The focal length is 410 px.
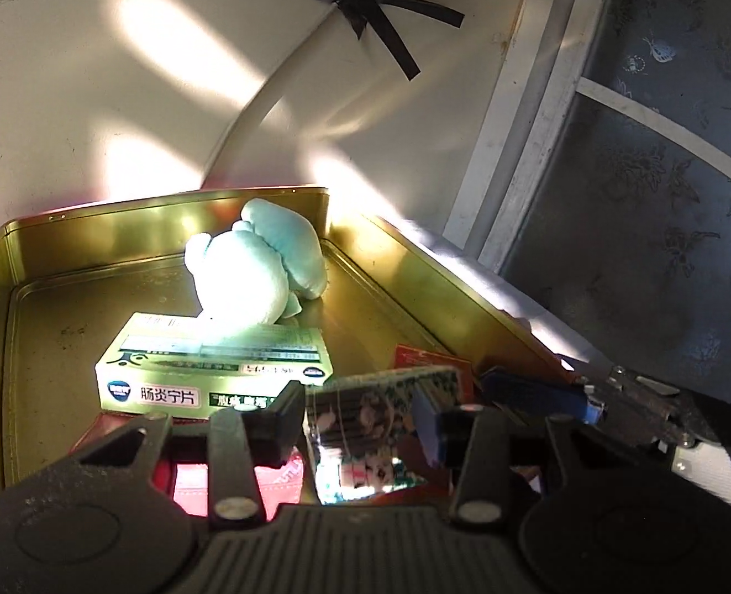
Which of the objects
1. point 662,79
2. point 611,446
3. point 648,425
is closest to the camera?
point 611,446

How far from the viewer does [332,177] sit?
1.379ft

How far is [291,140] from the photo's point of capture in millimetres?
362

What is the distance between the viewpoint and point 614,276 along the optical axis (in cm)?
47.3

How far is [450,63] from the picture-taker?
414 mm

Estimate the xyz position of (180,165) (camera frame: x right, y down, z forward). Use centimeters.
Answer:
(-15.4, -11.0, 30.8)

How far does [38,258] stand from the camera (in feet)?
0.81

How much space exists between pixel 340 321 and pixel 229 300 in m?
0.10

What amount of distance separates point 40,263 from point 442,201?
0.49 meters

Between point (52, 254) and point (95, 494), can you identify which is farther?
point (52, 254)

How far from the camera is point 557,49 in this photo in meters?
0.43

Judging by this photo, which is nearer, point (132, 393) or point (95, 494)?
point (95, 494)

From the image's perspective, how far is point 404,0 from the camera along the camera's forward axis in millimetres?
327

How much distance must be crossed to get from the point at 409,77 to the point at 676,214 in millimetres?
353

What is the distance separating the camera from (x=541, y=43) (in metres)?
0.42

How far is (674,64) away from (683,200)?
6.66 inches

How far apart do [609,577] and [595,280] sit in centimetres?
53.8

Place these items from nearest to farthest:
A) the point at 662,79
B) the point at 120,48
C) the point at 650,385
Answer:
the point at 650,385 → the point at 120,48 → the point at 662,79

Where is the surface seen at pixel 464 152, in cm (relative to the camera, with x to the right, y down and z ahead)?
(13.5, -19.6, 52.7)

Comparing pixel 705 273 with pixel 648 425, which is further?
pixel 705 273

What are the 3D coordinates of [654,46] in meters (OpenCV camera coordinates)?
(0.357, -0.306, 0.340)

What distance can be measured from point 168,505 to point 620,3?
0.62 m

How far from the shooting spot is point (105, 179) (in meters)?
0.27
